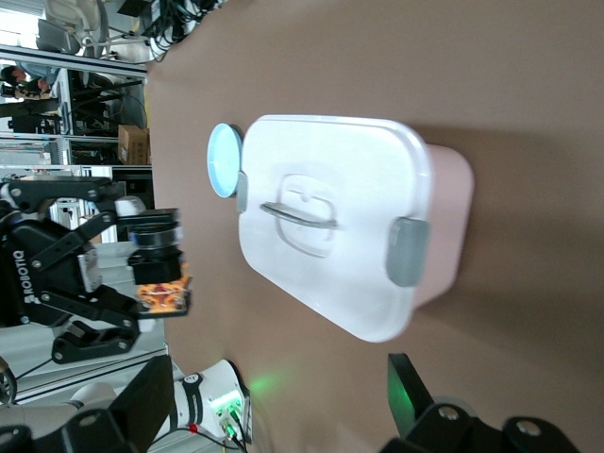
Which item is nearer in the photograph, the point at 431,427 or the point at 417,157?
the point at 431,427

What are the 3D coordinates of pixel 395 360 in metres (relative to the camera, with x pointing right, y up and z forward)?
(0.036, -0.051, 0.141)

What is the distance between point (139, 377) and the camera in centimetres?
13.0

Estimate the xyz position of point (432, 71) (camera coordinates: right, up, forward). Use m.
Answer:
(0.166, 0.203, 0.469)

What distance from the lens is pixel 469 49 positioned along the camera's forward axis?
0.429 metres

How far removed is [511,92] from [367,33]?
24.3 cm

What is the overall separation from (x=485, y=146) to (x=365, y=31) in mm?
264

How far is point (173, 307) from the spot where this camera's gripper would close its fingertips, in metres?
0.167

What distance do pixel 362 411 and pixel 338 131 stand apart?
49.0 centimetres

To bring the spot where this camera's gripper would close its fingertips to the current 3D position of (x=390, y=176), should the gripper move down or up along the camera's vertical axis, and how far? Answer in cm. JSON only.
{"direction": "up", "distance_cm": 10.8}

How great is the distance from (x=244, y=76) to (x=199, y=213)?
1.515 ft

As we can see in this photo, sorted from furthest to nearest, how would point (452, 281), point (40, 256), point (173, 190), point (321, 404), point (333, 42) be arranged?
1. point (173, 190)
2. point (321, 404)
3. point (333, 42)
4. point (452, 281)
5. point (40, 256)

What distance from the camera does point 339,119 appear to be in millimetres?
399

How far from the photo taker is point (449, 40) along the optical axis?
0.447 m

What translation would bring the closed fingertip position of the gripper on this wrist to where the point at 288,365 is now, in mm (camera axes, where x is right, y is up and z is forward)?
(-25, -246, 645)

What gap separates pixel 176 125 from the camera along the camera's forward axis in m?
1.219

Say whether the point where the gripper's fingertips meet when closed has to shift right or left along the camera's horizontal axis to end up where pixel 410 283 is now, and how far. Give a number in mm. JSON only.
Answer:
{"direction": "right", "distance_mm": 110}

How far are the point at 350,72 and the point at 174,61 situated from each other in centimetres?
84.2

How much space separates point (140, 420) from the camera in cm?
11.9

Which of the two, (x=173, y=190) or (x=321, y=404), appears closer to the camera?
(x=321, y=404)

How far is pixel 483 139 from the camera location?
1.399 feet

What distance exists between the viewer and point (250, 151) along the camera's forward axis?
550 mm

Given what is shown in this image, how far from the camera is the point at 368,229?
377 mm

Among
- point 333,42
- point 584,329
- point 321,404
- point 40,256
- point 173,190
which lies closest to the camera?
point 40,256

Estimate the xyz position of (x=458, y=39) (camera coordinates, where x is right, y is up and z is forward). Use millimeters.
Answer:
(186, 229, 439)

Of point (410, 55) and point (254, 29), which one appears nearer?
point (410, 55)

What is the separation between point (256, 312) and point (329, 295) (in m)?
0.502
